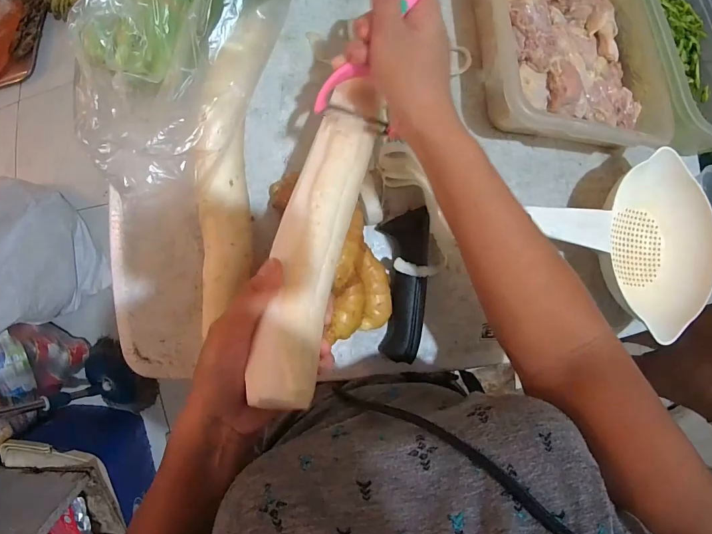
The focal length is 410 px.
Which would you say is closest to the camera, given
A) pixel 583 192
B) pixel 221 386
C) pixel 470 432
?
pixel 470 432

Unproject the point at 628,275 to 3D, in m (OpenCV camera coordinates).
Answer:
(0.309, 0.013, 0.392)

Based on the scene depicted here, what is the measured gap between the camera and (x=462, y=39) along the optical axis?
0.377 metres

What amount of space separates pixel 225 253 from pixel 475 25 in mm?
345

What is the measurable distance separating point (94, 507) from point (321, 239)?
2.533ft

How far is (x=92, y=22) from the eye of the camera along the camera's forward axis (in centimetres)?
20.7

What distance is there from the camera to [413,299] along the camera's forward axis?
0.336 m

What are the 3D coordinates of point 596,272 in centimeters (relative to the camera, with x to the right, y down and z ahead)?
(26.1, 0.9, 39.2)

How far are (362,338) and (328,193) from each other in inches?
5.93

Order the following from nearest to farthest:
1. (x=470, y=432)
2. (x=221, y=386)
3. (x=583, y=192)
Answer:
1. (x=470, y=432)
2. (x=221, y=386)
3. (x=583, y=192)

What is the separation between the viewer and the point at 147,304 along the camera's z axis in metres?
0.317

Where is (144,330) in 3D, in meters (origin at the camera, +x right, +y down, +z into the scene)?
(-0.180, 0.056, 0.315)

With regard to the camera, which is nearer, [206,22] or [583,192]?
[206,22]

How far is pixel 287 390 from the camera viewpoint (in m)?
0.202

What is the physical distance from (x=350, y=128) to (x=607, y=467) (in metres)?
0.259

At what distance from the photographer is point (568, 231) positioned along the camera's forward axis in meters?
0.312

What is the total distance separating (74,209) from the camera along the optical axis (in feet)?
2.985

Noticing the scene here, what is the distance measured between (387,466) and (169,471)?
0.144 metres

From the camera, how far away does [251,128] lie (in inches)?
13.27

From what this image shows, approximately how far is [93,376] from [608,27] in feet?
4.176

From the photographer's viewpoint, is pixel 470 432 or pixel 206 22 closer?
pixel 470 432

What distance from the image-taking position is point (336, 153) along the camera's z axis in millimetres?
259
